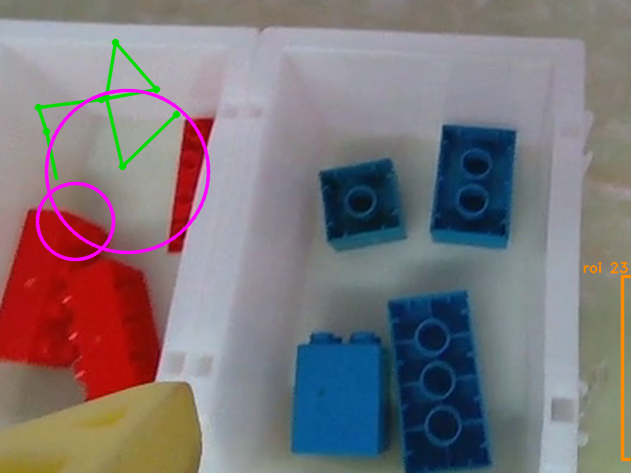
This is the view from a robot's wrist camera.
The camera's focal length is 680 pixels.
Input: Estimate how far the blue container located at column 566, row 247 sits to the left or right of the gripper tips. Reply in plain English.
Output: The left/right displacement of the blue container located at column 566, row 247 relative to the tool tip is 4.9 cm to the right.
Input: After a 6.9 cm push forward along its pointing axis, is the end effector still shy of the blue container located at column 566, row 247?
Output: Yes.
